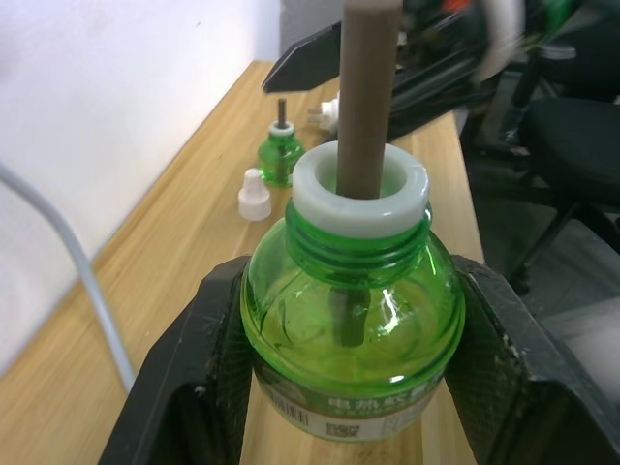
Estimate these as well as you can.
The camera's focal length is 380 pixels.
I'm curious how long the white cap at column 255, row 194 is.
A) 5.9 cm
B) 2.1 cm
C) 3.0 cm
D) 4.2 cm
D) 4.2 cm
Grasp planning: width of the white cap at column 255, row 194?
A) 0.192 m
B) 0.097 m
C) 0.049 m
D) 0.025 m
D) 0.025 m
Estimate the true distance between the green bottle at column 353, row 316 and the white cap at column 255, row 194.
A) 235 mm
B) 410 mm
A) 235 mm
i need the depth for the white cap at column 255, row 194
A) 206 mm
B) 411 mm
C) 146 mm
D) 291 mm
D) 291 mm
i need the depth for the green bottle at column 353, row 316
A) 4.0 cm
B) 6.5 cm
B) 6.5 cm
